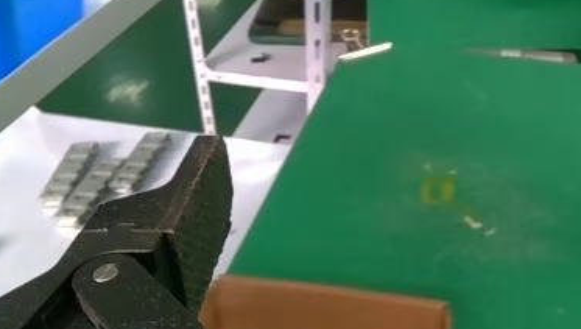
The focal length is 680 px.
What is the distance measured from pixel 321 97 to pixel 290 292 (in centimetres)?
33.3

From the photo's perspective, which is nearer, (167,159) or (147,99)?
(167,159)

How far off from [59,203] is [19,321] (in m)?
0.775

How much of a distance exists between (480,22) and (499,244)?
2.678 ft

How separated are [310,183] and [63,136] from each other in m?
0.456

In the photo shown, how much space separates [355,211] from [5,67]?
1.265ft

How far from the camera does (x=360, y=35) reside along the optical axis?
1.600 m

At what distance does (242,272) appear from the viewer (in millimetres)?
594

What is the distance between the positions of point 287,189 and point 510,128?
257 millimetres

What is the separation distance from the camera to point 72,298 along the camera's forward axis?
114 millimetres

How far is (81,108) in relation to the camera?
2.218 meters

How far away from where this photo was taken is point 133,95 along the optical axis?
7.399 feet

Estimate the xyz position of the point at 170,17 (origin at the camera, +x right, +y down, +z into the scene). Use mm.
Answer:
(-453, -572, 2692)

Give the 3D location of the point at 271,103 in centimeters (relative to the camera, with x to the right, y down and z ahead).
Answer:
(-4.9, -18.9, 210.3)

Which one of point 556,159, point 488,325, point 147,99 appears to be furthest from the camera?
point 147,99

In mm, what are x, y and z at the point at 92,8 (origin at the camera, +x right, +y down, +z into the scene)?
(-103, -83, 373)

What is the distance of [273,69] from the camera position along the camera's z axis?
1.756m

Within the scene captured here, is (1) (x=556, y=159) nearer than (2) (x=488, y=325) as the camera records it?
No

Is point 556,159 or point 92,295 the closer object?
point 92,295

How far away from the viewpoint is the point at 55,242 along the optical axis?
2.673 ft

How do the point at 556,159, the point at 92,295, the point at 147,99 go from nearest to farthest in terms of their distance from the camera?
the point at 92,295 → the point at 556,159 → the point at 147,99

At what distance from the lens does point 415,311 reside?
1.609ft

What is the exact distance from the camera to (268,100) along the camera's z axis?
83.01 inches
